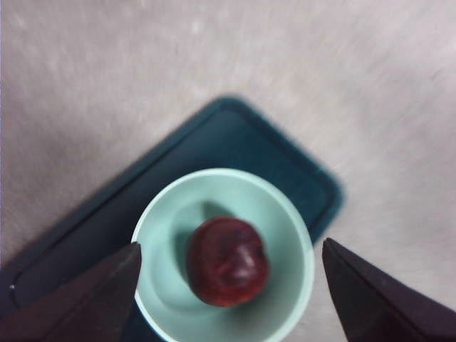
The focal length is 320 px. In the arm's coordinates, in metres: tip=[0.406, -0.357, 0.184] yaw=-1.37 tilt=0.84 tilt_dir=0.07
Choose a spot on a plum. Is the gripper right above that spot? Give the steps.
Plum: pixel (226, 261)
Going straight down, the gripper lands at: (214, 286)
Offset right in the picture ≈ 0.006 m
Offset up in the picture ≈ 0.014 m
Picture right, in the arm's axes = (cos(yaw), sin(yaw)) = (cos(-1.37), sin(-1.37)) = (0.199, -0.980)
Picture up, in the arm's axes = (-sin(yaw), cos(yaw)) = (0.980, 0.199)
Move = offset right * picture right + offset up * picture up = 0.006 * (0.199, -0.980) + 0.014 * (0.980, 0.199) = (0.015, -0.003) m
Goal = tip + move = (0.406, -0.357) + (0.015, -0.003) = (0.421, -0.360) m
Distance to move = sqrt(0.015^2 + (-0.003)^2) = 0.015 m
Lined up (within 0.02 m)? 0.015 < 0.02, so yes
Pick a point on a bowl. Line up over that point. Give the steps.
Bowl: pixel (159, 214)
Going straight down, the gripper lands at: (214, 286)
Offset right in the picture ≈ -0.041 m
Offset up in the picture ≈ 0.050 m
Picture right, in the arm's axes = (cos(yaw), sin(yaw)) = (cos(-1.37), sin(-1.37)) = (0.199, -0.980)
Picture up, in the arm's axes = (-sin(yaw), cos(yaw)) = (0.980, 0.199)
Move = offset right * picture right + offset up * picture up = -0.041 * (0.199, -0.980) + 0.050 * (0.980, 0.199) = (0.041, 0.050) m
Goal = tip + move = (0.406, -0.357) + (0.041, 0.050) = (0.447, -0.307) m
Distance to move = sqrt(0.041^2 + 0.050^2) = 0.065 m
Lined up to begin with (within 0.02 m)? 0.065 >= 0.02, so no
